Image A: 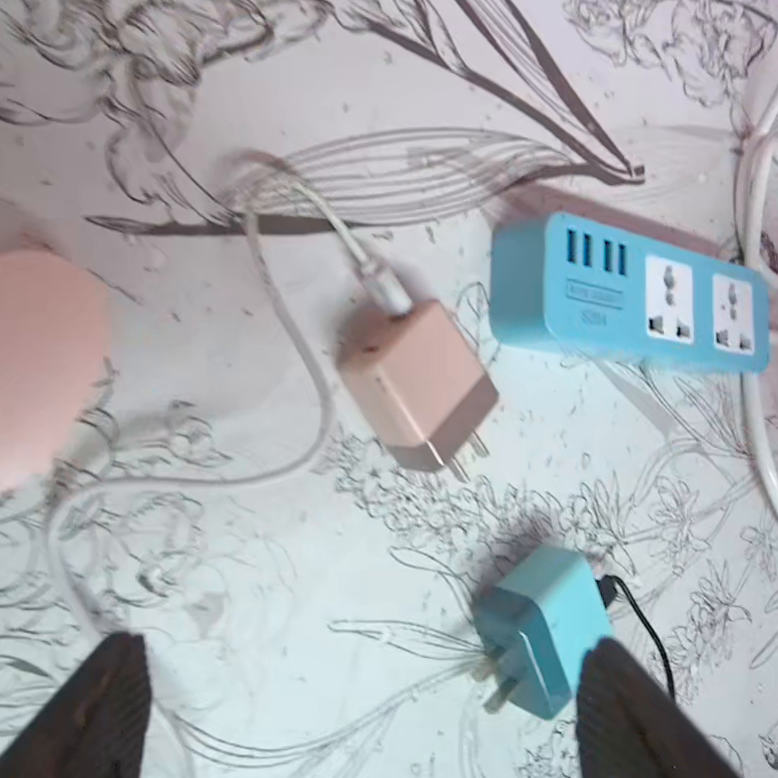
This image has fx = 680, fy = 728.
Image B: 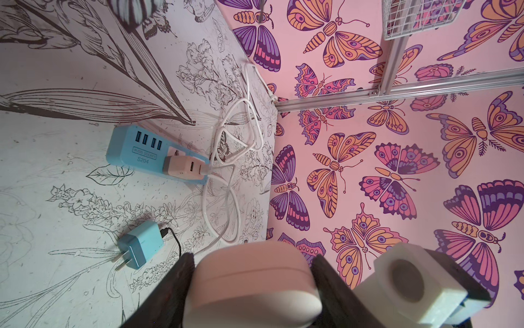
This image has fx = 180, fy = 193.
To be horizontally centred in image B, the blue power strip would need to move right.
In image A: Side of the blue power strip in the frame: right.
